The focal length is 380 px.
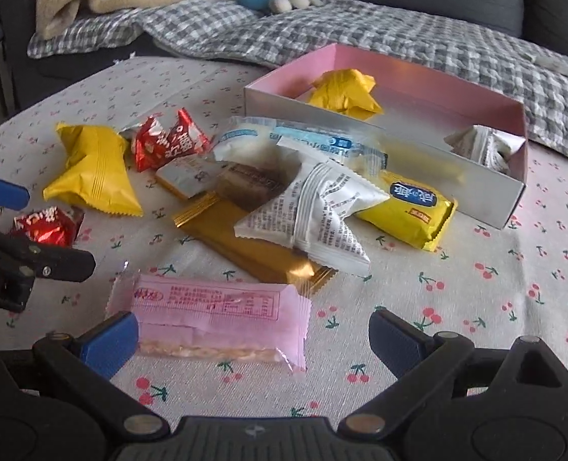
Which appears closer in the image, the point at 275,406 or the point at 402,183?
the point at 275,406

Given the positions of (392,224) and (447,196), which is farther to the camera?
(447,196)

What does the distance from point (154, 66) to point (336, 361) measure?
1.743ft

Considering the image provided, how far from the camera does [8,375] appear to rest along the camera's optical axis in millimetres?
61

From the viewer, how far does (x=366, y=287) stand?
0.22 metres

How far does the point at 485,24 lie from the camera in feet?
2.38

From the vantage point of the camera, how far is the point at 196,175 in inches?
11.34

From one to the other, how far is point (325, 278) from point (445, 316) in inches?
2.95

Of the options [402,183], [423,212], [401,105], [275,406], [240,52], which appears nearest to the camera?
[275,406]

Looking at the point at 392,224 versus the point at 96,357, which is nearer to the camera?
the point at 96,357

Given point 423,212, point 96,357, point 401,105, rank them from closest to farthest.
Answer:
point 96,357 < point 423,212 < point 401,105

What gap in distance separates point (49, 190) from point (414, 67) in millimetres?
409

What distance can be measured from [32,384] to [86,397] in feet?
0.10

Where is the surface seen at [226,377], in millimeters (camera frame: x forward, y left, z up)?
(168, 27, -70)

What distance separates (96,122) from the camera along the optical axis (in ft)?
1.27

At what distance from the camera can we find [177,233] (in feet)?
0.81

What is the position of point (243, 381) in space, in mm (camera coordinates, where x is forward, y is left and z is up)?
(168, 18, -71)

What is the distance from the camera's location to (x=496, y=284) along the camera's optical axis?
0.22m

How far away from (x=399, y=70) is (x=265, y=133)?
0.26 meters

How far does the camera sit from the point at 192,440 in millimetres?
52

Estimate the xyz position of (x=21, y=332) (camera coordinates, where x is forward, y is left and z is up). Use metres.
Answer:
(0.178, 0.154, -0.062)

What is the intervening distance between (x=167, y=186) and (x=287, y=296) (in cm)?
15.8

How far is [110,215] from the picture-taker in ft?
0.87
